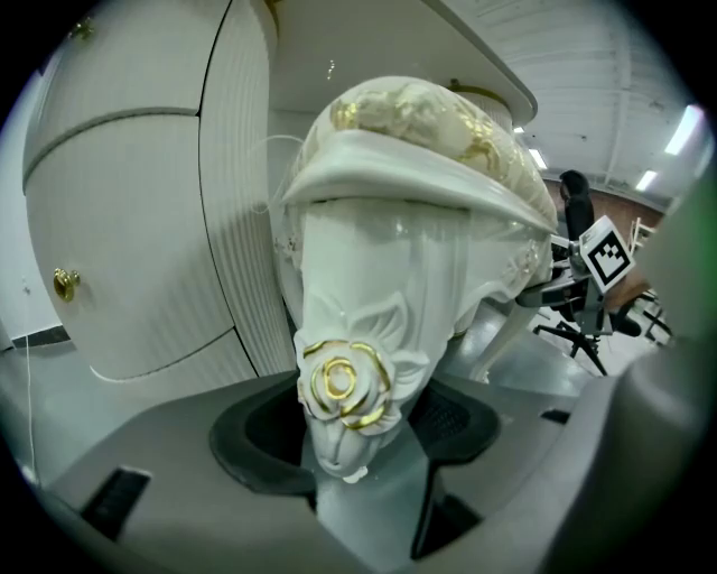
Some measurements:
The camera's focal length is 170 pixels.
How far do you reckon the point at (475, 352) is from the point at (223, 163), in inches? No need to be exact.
It comes to 33 inches.
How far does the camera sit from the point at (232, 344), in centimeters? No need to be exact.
Estimated at 29 centimeters.
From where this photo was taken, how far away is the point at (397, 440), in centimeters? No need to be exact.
Roughly 29 centimeters.
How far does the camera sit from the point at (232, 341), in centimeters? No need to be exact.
About 29 centimeters from the camera.
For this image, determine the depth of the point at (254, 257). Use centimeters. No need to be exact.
Depth: 30 centimeters.
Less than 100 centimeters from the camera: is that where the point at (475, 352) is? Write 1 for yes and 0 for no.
1
